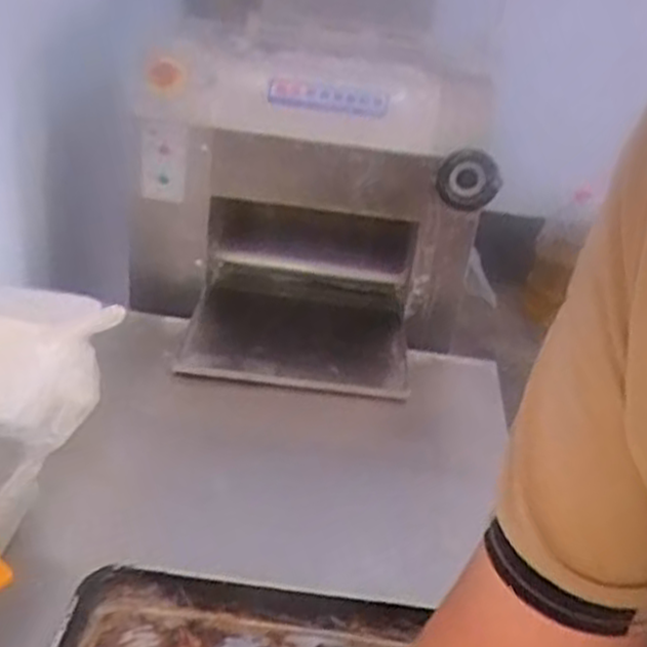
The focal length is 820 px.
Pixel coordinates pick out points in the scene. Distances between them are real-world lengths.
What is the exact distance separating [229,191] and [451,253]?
0.385 m

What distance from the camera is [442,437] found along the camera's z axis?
1267 millimetres

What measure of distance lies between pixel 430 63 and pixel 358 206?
0.952 ft

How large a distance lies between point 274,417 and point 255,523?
15.2cm

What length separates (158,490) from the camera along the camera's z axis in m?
1.130

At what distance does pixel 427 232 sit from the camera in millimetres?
1376

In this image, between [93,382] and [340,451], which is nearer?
[93,382]

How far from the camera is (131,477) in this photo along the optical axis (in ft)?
3.696

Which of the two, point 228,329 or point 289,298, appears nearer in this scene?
point 228,329

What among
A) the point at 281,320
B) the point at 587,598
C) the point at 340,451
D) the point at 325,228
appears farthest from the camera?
the point at 325,228

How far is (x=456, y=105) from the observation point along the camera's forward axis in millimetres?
1323

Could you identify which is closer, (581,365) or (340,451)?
(581,365)

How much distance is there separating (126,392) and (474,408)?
0.536 m

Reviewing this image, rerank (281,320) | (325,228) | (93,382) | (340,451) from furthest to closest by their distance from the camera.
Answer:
(325,228)
(281,320)
(340,451)
(93,382)

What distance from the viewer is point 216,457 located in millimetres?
1175

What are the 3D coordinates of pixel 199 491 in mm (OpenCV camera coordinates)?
(-173, 235, 1150)

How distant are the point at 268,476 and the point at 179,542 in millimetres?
155

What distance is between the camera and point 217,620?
80.8 cm

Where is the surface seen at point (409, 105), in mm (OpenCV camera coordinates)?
(140, -355, 1326)

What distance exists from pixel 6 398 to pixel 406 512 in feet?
1.968

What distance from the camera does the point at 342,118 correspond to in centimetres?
130.3

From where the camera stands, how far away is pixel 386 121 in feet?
4.335

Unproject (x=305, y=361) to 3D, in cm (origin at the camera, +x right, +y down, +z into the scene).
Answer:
(-2.9, 5.9, 128.1)
